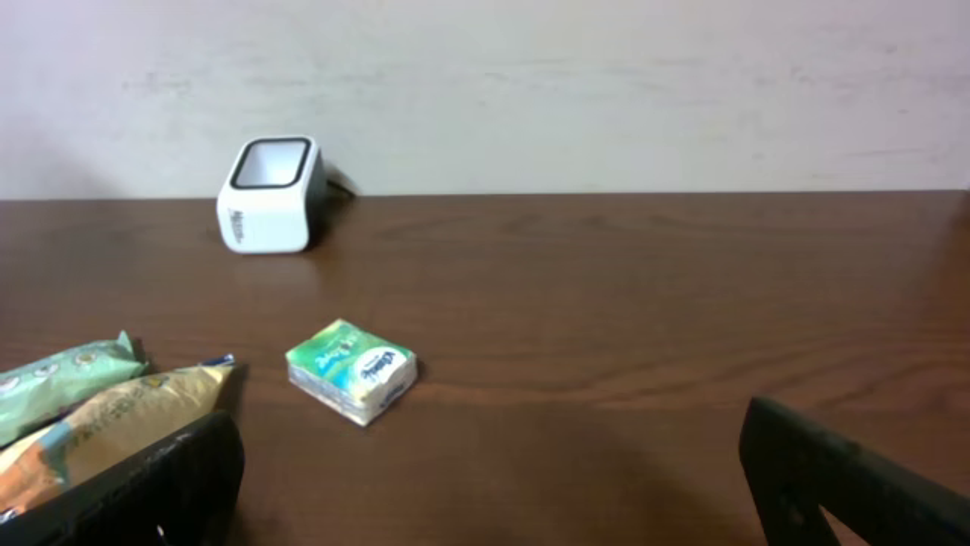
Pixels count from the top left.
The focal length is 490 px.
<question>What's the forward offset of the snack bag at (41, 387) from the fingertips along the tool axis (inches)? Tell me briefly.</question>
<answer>Approximately 6.5 inches.</answer>
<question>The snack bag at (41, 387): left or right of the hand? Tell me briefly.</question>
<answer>Going by the photo, left.</answer>
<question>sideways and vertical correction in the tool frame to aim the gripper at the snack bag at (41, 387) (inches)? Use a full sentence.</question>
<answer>Move the gripper 10.5 inches to the left and 4.5 inches down.</answer>
